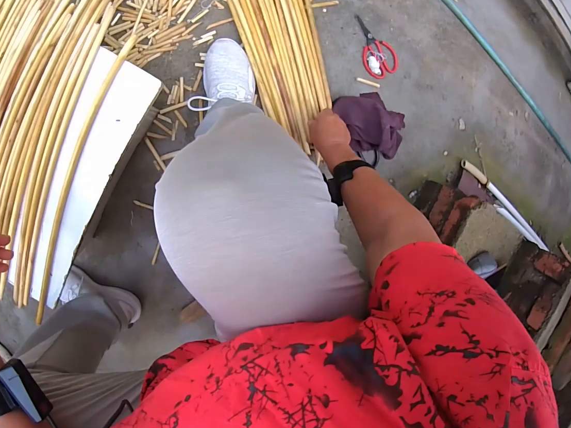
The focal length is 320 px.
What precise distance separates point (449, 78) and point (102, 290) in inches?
39.22

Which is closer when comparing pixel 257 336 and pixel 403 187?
pixel 257 336

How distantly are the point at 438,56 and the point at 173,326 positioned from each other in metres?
0.968

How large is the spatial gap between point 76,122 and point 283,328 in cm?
35.8

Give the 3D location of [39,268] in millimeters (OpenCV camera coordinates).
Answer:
(-371, 91, 371)

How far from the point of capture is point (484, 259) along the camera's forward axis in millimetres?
586

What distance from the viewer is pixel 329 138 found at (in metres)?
0.521

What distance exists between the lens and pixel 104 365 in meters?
0.694

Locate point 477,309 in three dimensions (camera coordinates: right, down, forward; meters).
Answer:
(0.127, 0.064, 0.175)

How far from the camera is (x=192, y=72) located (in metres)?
0.564

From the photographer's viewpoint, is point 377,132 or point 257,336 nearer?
point 257,336

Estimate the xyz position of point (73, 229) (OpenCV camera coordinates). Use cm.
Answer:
(-30.0, 2.6, 37.8)

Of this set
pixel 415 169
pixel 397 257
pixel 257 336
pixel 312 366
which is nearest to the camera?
pixel 312 366

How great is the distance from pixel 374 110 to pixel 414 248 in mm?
436

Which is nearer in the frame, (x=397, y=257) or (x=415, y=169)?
(x=397, y=257)

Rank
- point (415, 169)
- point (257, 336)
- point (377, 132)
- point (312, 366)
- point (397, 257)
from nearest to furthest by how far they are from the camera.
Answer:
point (312, 366), point (257, 336), point (397, 257), point (377, 132), point (415, 169)

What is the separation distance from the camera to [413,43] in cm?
66.2

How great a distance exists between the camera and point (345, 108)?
2.133ft

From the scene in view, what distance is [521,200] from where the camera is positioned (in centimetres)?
89.2

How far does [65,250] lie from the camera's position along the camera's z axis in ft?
1.249

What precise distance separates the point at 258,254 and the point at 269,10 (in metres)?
0.558

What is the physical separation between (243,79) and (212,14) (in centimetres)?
17.1

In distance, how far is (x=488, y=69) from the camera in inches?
28.96
